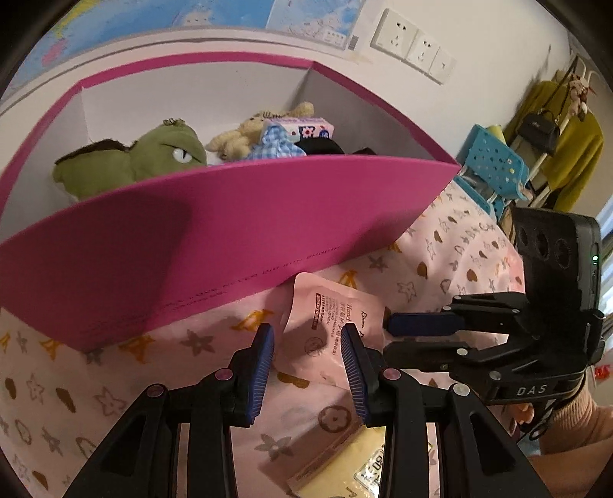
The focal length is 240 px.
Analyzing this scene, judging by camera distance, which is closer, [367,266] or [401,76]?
[367,266]

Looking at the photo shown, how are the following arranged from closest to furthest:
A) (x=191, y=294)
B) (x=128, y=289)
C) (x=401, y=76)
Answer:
(x=128, y=289)
(x=191, y=294)
(x=401, y=76)

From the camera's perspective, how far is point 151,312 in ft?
0.34

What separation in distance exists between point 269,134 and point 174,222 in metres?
0.12

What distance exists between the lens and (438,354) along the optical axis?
0.12m

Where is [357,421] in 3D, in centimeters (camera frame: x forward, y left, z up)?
(12.4, -3.1, -9.6)

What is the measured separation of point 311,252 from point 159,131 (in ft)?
0.48

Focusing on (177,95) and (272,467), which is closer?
(272,467)

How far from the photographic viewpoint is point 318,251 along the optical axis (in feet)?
0.48

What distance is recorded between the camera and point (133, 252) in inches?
2.55

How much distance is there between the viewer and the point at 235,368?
3.30 inches

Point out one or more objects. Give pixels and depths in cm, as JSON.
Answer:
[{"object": "green plush", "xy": [134, 161], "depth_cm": 11.9}, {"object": "blue perforated basket", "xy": [494, 161], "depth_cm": 54.9}, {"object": "tissue pack", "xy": [302, 128], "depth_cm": 19.6}, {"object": "yellow packet", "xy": [345, 460], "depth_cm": 9.0}, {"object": "pink hand-cream pouch", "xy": [333, 306], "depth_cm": 14.9}, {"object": "beige plush bear", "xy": [238, 138], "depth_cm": 20.7}]

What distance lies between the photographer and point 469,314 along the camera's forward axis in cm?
15.0

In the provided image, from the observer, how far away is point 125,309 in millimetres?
87

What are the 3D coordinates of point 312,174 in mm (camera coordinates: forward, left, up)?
(81, -2, 35)

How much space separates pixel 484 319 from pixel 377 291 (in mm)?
95

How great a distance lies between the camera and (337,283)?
166 mm

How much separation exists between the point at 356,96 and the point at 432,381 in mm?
284
